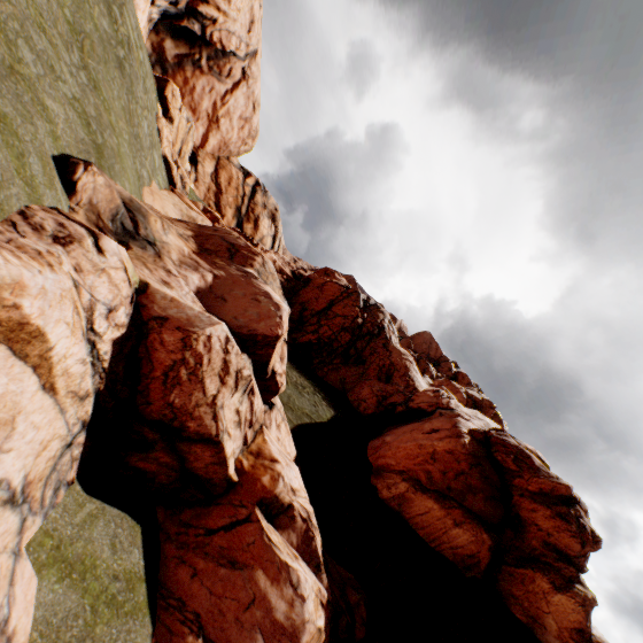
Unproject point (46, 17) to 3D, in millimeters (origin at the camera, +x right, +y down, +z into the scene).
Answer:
(-9375, -10308, 13180)

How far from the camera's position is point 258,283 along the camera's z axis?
1694 cm

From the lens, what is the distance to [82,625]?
23.9 feet

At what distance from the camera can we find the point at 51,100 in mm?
12039

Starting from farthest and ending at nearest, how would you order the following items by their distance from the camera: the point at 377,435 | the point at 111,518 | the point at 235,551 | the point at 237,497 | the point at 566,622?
the point at 377,435 → the point at 566,622 → the point at 237,497 → the point at 235,551 → the point at 111,518

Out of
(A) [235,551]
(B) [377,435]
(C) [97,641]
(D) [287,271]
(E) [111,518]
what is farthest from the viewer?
(D) [287,271]

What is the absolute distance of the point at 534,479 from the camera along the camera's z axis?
20.8 m

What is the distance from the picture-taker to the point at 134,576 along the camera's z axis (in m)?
9.10

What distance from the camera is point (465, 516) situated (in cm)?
1964

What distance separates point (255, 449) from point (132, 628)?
6304 millimetres

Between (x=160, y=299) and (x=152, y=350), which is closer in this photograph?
(x=152, y=350)

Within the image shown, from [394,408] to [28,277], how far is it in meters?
29.2

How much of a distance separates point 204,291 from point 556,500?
22357 millimetres

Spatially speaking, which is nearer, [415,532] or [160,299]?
[160,299]

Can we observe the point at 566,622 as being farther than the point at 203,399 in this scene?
Yes

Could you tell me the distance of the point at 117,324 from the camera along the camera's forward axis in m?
9.82

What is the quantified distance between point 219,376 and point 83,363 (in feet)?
13.1

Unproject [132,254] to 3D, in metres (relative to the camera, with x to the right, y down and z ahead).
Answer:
(-6.55, -2.29, 12.95)

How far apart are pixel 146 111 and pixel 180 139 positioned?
53.2 feet

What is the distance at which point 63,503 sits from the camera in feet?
27.1

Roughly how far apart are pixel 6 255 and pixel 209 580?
942 cm

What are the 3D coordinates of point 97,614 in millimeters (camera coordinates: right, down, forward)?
(-4865, 6370, 7683)

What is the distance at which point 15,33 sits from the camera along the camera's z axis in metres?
11.0
